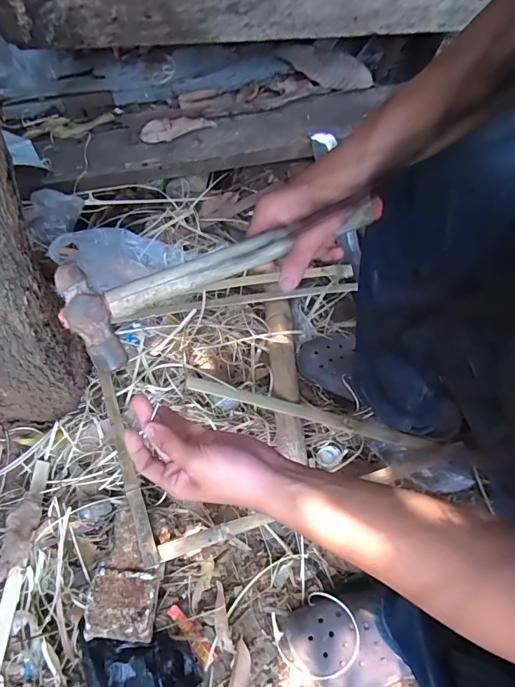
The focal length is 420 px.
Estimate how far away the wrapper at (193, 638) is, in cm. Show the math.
Edge pixels: (168, 609), (213, 660)
Real size parallel to the image plane ≈ 9.5 cm
Size in the image = √((213 - 168)² + (660 - 609)²) = 68 px
Depth = focal length · real size / size in the image = 420 · 9.5 / 68 = 58.7 cm
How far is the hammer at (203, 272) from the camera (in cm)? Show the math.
Edge pixels: (57, 289), (370, 220)
Real size parallel to the image plane ≈ 29.3 cm
Size in the image = √((370 - 57)² + (289 - 220)²) = 321 px
Depth = focal length · real size / size in the image = 420 · 29.3 / 321 = 38.3 cm
